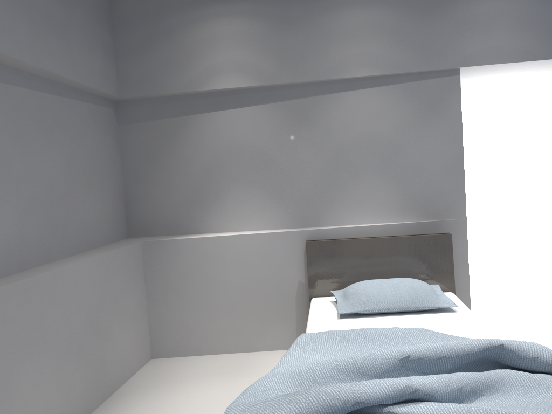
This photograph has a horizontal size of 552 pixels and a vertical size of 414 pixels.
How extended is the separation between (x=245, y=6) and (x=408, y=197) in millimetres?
1872

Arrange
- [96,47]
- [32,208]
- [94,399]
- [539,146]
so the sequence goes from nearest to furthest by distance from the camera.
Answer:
[32,208], [94,399], [96,47], [539,146]

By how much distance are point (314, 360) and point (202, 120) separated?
2203mm

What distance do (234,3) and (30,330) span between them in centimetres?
260

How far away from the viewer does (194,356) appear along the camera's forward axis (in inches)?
142

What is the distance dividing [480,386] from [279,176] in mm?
2278

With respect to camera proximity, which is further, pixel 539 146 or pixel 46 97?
pixel 539 146

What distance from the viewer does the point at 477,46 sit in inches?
135

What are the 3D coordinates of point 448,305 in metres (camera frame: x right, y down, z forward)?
(1.04, 0.59, 2.87)

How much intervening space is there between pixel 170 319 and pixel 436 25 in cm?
291

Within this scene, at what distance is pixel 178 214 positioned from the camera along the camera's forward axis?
3808 mm

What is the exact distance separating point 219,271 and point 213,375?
0.74m

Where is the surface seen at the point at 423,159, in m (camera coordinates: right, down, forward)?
(1.10, -0.35, 3.56)

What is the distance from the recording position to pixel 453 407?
1559 mm

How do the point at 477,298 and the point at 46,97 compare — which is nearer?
the point at 46,97

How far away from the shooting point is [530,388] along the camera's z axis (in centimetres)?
174

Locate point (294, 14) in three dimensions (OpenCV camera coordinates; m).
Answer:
(0.14, -1.42, 3.52)

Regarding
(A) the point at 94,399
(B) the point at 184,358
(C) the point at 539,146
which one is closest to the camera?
(A) the point at 94,399

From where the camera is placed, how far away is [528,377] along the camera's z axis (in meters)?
1.77

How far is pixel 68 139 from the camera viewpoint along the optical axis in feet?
10.1

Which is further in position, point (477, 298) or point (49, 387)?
point (477, 298)

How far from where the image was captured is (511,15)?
3.40 m

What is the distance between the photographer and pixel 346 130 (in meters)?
3.61
